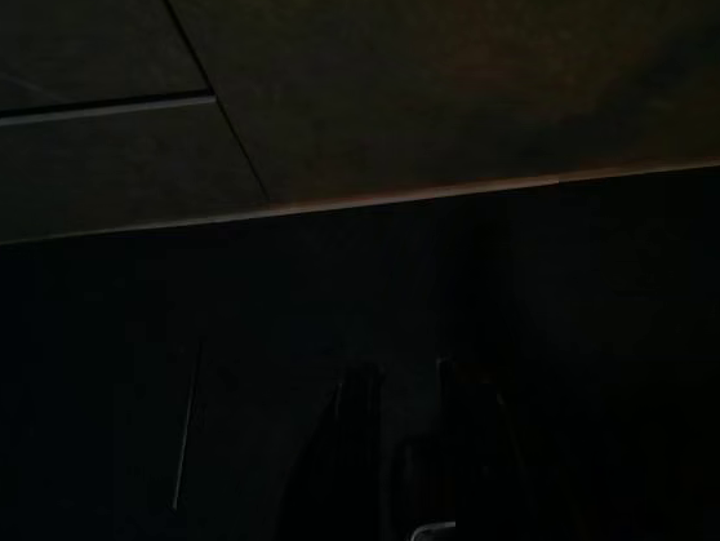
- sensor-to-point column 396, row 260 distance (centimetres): 70
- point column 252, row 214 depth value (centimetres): 70
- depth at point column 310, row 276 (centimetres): 70
